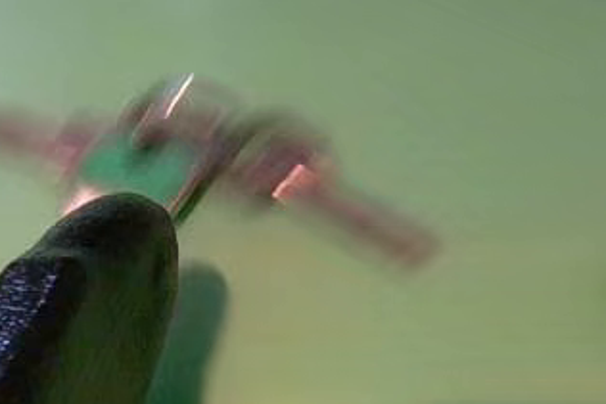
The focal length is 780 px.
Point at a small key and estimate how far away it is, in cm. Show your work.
Position in the image: (282, 165)
Endpoints: (244, 146), (411, 220)
Apparent size = sqrt((411 - 244)^2 + (220 - 146)^2) = 183 px
True size: about 3.7 cm
Depth = focal length * true size / apparent size = 780 * 3.7 / 183 = 15.8 cm
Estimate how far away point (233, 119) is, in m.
0.161
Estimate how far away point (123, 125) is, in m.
0.158
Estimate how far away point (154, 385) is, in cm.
11.9
